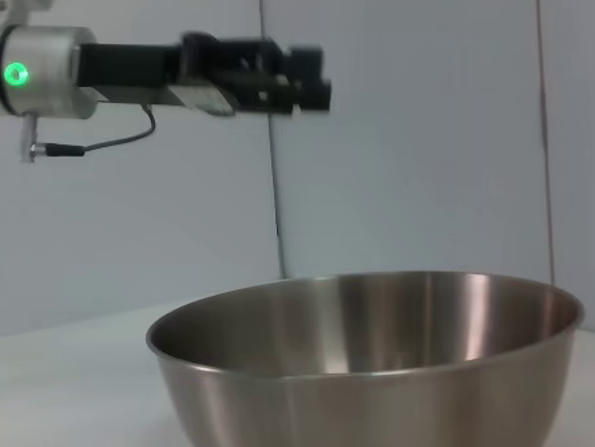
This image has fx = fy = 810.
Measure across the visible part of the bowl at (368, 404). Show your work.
Real span ≈ 17.7 cm
Opposite edges: (177, 412), (562, 390)
Apparent span = √((562 - 177)² + (412 - 390)²) = 386 px
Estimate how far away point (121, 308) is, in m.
0.941
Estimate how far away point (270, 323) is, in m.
0.514
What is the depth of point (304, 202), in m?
0.974
